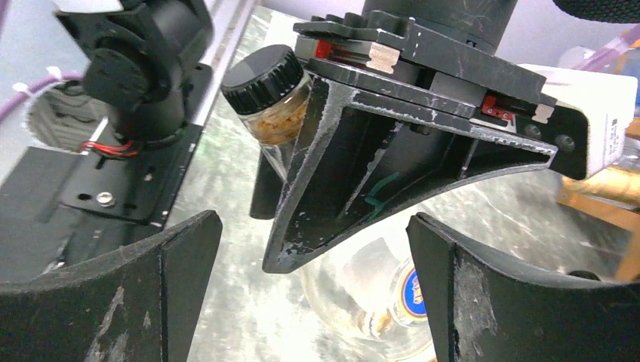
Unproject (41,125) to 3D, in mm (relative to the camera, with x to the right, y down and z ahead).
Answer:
(-258, -49, 294)

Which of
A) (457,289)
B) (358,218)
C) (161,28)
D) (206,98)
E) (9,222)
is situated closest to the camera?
(457,289)

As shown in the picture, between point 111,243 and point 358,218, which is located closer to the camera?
point 358,218

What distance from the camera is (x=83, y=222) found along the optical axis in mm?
261

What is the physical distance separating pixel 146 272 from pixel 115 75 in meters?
0.187

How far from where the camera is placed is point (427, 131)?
110 millimetres

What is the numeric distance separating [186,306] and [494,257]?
102mm

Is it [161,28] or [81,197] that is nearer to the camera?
[161,28]

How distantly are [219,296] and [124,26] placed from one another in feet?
0.669

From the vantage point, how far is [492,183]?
16.74 inches

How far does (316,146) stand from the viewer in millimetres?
98

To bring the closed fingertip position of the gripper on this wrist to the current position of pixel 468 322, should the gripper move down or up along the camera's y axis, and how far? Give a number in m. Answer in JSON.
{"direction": "down", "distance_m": 0.020}

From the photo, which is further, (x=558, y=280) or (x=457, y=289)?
(x=457, y=289)

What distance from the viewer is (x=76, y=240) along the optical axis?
25.3 centimetres

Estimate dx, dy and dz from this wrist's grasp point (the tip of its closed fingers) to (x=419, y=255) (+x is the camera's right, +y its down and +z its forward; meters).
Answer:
(0.044, 0.012, -0.015)

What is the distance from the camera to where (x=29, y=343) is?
0.186ft

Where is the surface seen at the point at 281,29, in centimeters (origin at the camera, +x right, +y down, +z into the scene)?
(-6.3, -21.4, 46.3)

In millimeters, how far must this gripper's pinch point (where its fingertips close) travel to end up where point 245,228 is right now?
170

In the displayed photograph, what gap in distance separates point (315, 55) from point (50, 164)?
28.4cm

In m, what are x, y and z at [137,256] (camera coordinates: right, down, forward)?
(-0.052, 0.021, 0.090)

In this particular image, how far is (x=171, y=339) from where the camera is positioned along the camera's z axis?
0.104m

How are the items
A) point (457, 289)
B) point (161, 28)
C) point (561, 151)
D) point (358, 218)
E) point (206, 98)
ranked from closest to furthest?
1. point (457, 289)
2. point (358, 218)
3. point (561, 151)
4. point (161, 28)
5. point (206, 98)

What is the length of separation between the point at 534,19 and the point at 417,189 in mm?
519

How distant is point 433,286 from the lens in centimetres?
11.6

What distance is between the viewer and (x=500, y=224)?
15.46 inches

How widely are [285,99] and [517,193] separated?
419mm

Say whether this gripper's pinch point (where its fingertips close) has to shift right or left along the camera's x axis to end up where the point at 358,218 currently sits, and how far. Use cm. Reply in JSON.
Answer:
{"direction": "right", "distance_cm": 1.9}
